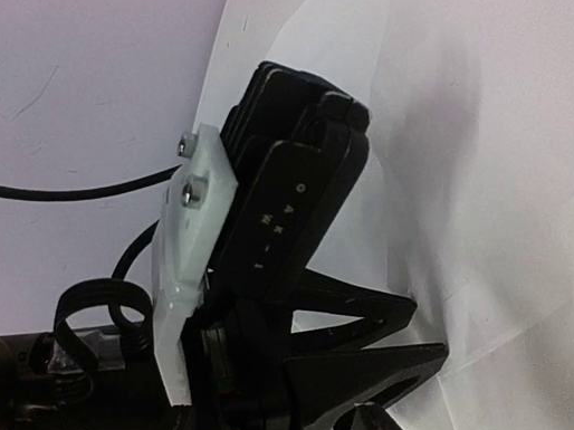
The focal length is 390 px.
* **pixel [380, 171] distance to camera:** 209 mm
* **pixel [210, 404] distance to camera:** 101 mm
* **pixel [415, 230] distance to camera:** 178 mm
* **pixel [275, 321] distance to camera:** 139 mm
